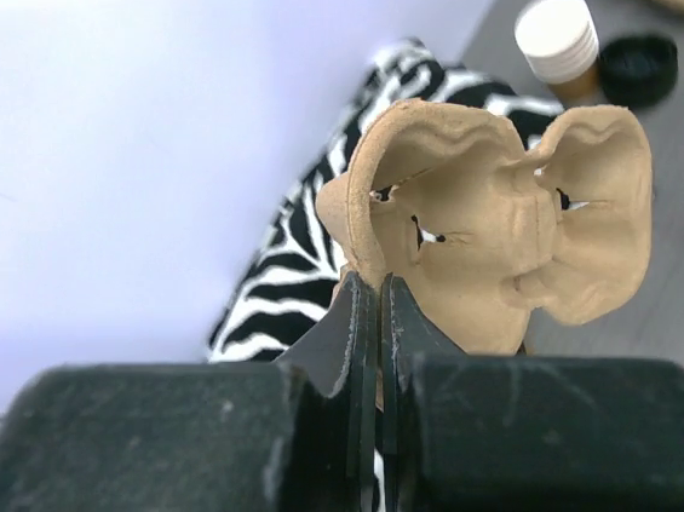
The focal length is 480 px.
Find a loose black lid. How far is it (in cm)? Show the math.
Position in the image: (637, 67)
Edge pixels: (637, 34), (637, 109)
Apparent size = 109 - 34 = 75 px
Physical size ≈ 9.8 cm
Distance from the camera = focal length · physical size / apparent size = 480 · 9.8 / 75 = 62.7 cm
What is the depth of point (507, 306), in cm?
20.3
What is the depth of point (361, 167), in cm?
13.5
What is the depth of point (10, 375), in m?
0.560
